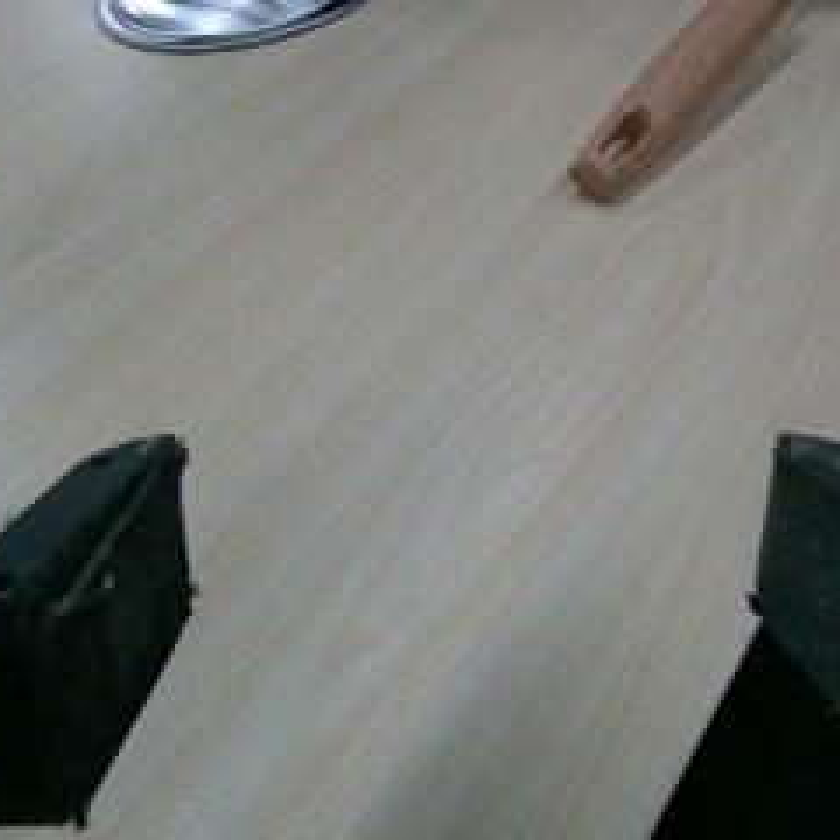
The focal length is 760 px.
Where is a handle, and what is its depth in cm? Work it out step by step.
Pixel: (684, 78)
Endpoints: (653, 66), (702, 111)
Apparent size = √((702 − 653)² + (111 − 66)²) = 67 px
True size ≈ 2.1 cm
Distance = focal length × true size ÷ apparent size = 760 × 2.1 ÷ 67 = 23.8 cm
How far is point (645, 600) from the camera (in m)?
0.157
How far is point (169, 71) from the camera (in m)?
0.317
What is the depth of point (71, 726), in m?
0.068
